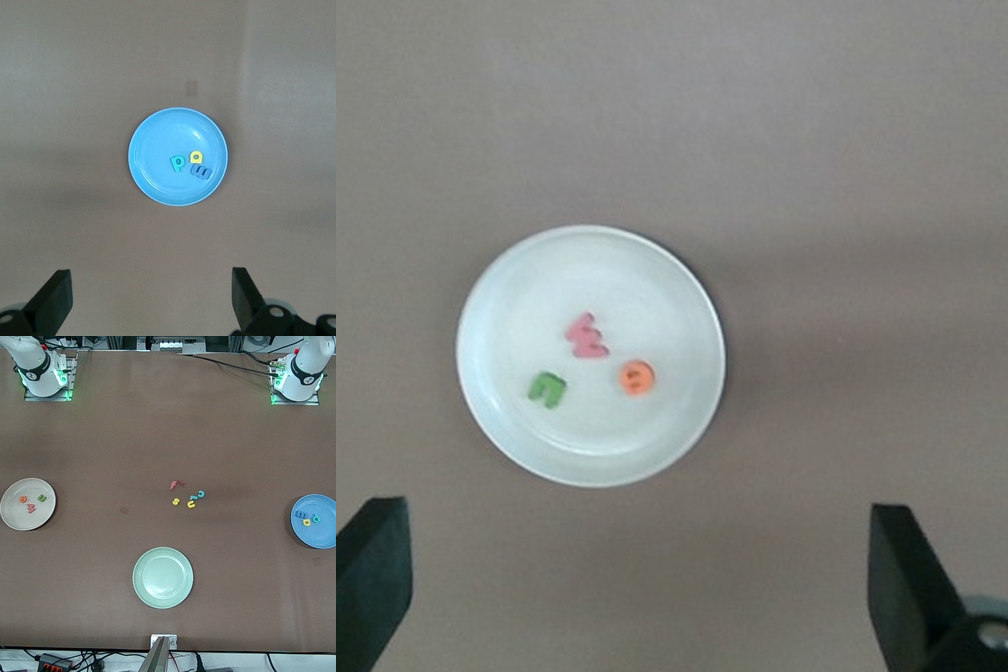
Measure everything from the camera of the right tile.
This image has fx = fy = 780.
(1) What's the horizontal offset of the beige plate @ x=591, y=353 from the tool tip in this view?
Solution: left: 6.7 cm
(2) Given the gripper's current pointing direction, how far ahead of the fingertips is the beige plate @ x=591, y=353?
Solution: 42.7 cm
